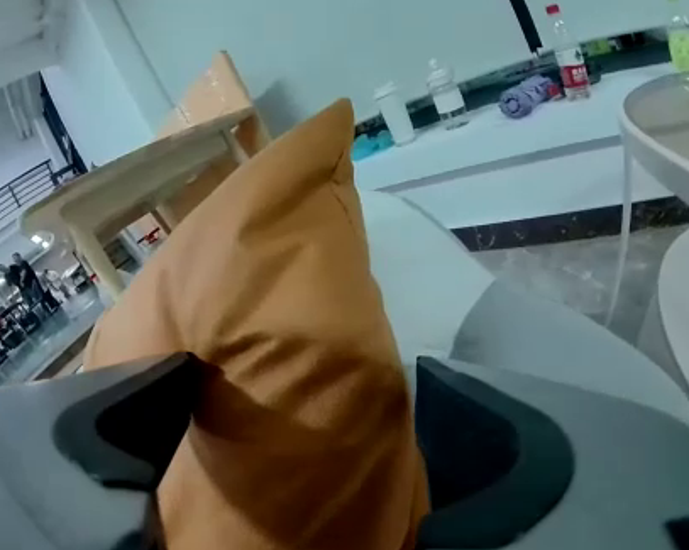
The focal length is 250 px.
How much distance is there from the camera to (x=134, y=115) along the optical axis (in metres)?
1.063

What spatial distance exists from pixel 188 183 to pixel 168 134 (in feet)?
0.984

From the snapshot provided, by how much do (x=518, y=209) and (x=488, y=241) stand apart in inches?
5.46

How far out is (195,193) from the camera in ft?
4.035

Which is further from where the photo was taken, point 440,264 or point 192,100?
point 192,100

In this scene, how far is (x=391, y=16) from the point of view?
580 millimetres

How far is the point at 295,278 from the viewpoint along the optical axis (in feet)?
0.273

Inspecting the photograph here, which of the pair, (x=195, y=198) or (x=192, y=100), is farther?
(x=195, y=198)

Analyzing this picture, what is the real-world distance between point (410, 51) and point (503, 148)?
1.462ft

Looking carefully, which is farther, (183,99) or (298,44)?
(183,99)

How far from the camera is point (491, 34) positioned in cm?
52.8

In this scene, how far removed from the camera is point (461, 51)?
1.962ft

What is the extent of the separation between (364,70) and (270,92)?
18.09 inches

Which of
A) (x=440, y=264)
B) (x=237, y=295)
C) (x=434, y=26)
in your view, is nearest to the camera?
(x=237, y=295)

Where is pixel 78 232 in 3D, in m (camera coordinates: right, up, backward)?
(-0.624, 0.077, -0.401)

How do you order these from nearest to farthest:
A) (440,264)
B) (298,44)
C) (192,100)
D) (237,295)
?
(237,295)
(440,264)
(298,44)
(192,100)

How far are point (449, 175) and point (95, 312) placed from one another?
8.521 ft

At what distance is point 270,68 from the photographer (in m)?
0.842

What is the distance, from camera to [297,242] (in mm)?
87

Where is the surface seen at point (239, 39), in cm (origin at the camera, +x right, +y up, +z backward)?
(-42.4, 103.9, -77.3)

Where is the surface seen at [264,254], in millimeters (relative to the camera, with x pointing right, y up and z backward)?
(-27, 7, -83)

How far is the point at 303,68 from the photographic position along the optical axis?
0.802 m

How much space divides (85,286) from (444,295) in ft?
21.912
